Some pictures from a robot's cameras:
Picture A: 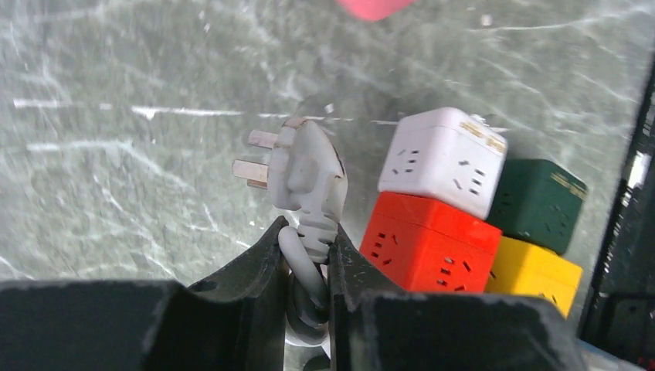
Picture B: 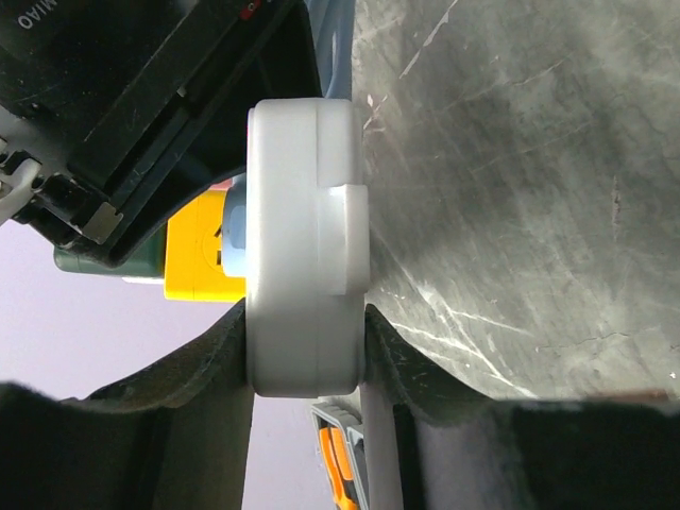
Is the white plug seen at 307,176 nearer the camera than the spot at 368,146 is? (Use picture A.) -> yes
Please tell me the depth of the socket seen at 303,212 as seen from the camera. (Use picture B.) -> 0.116 meters
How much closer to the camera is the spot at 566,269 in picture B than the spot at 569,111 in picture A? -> 0.104 meters
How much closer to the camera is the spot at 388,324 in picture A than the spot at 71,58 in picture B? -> 0.070 meters
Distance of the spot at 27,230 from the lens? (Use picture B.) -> 0.598 meters
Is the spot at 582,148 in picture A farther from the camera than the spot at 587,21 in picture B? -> yes
